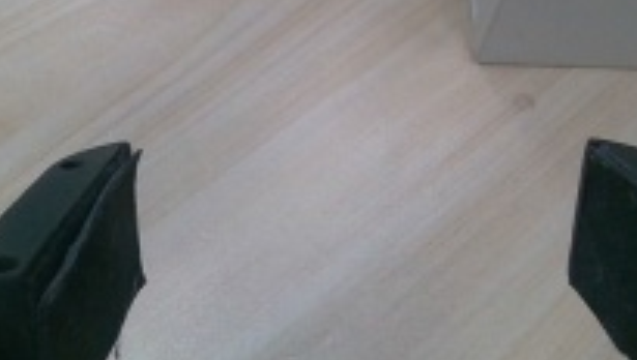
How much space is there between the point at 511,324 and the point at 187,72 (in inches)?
4.42

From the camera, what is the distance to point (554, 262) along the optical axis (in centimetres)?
17.8

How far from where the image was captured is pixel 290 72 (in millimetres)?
199

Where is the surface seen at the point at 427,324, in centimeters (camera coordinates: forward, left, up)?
(16.8, -2.6, -3.5)

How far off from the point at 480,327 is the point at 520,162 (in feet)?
0.162

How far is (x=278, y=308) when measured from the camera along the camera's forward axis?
0.167m

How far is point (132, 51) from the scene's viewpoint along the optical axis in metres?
0.199

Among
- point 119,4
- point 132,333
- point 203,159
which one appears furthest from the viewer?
point 119,4

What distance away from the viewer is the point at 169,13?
0.207 m

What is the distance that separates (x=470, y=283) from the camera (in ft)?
0.568

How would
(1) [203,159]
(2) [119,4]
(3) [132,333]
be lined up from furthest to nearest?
(2) [119,4], (1) [203,159], (3) [132,333]

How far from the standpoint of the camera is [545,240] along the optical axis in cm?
18.0

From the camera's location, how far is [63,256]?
0.074 metres

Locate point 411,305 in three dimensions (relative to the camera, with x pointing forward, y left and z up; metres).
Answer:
(0.169, -0.023, -0.031)

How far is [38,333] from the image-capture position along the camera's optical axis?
67 millimetres

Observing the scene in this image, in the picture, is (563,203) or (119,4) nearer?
(563,203)

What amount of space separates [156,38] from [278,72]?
1.54 inches

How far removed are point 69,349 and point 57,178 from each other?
23 mm

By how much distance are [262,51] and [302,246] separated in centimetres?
6.4

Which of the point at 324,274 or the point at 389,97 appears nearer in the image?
the point at 324,274

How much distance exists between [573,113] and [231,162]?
10.0 centimetres

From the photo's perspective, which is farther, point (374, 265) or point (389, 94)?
point (389, 94)

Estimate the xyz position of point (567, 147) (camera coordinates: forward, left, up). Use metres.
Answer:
(0.193, -0.070, 0.009)
